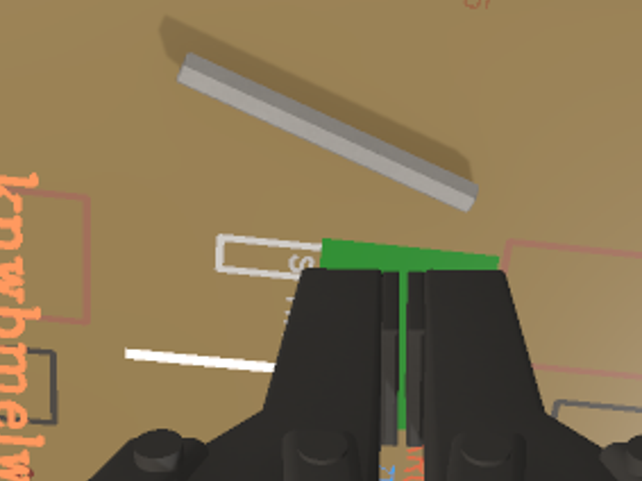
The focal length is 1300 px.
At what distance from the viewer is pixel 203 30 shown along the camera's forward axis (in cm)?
18.3

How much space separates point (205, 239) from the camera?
200mm

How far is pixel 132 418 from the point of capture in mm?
219

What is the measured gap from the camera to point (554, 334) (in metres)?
0.21

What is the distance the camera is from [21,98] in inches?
7.48

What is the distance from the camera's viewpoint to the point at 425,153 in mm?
191

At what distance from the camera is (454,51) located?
18.3cm
